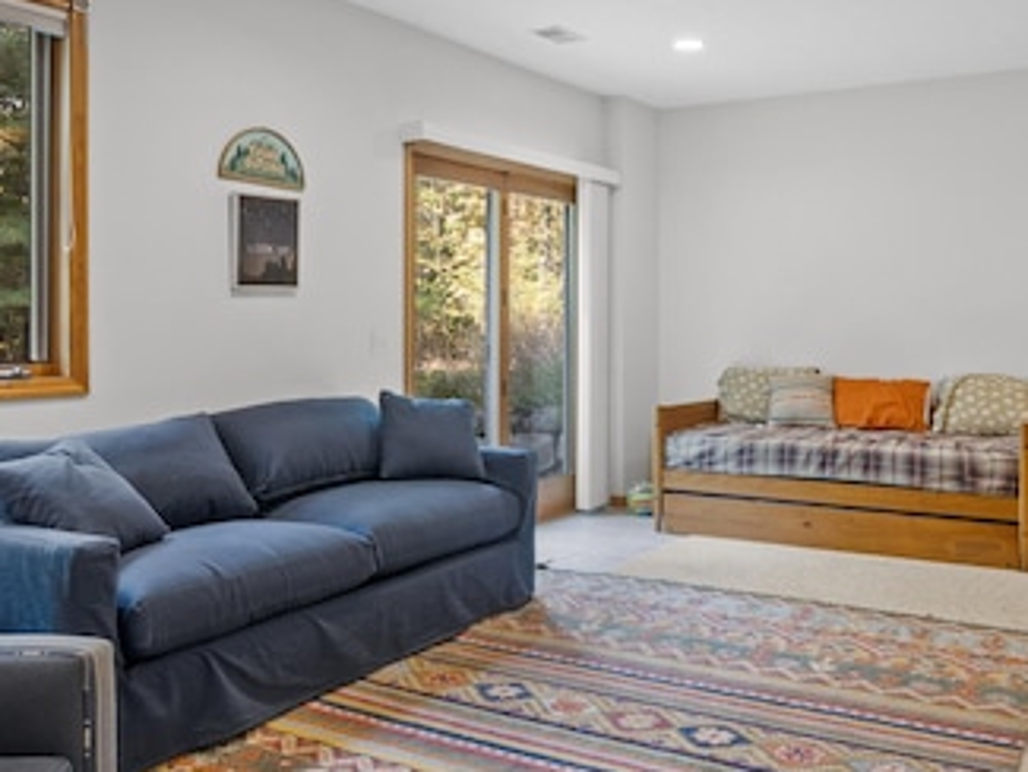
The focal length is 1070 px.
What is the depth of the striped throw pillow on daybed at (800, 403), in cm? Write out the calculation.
Edge pixels: (768, 400), (832, 399)
True span: about 37.0 cm
Span in pixels = sqrt((832 - 768)^2 + (400 - 399)^2) = 64 px
Distance = focal length * true span / span in pixels = 1070 * 37.0 / 64 = 618.6 cm
